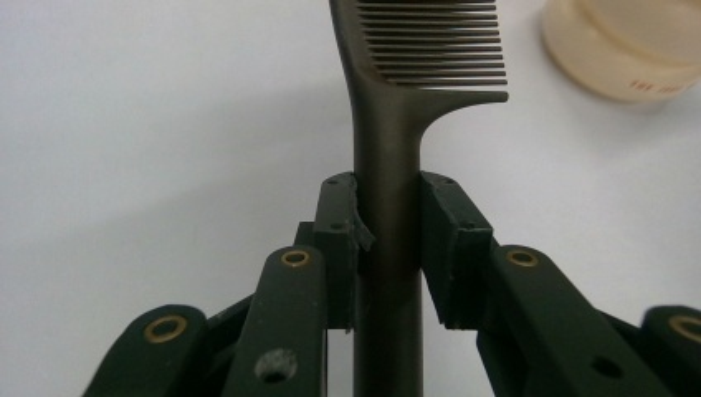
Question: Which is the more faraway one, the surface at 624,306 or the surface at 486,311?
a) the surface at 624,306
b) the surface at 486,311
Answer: a

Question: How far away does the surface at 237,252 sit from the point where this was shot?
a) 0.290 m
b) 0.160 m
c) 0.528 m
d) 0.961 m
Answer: b

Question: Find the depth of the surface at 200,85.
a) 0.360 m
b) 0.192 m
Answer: b

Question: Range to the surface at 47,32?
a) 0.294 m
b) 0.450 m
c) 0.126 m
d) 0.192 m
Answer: d

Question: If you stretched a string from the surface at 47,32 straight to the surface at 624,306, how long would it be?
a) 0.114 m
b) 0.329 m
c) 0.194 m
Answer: b

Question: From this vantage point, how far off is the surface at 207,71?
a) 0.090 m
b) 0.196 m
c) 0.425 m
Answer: b

